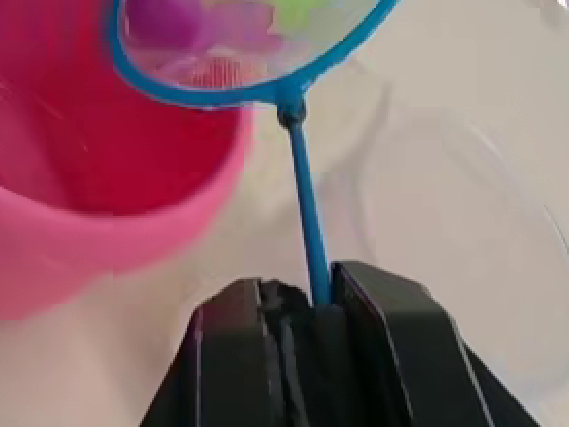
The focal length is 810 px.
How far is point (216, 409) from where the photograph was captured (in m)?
0.065

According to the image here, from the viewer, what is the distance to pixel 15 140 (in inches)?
10.53

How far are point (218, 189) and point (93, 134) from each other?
0.260 ft

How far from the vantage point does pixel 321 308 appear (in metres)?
0.083

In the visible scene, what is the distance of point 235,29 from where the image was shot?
0.197m

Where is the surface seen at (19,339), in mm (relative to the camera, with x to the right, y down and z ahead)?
(-83, 40, 246)

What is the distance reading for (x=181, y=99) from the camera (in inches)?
7.62

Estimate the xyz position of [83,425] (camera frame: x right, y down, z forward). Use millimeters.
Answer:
(-63, 67, 246)

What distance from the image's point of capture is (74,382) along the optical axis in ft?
0.822

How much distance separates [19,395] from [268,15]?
135 mm

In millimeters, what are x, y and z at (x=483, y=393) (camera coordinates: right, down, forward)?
(17, 15, 67)

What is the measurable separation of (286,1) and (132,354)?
130 millimetres

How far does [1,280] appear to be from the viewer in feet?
0.700

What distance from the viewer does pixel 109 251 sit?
194 mm

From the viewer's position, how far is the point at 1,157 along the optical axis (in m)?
0.263
